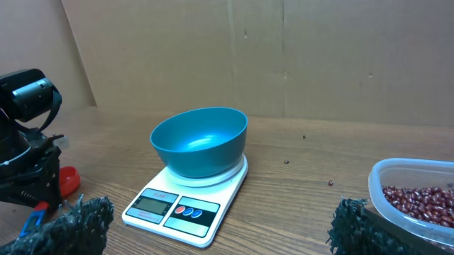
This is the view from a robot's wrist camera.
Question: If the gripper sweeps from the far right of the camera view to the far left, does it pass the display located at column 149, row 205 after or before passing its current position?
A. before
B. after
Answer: B

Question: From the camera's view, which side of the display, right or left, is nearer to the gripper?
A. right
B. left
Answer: A

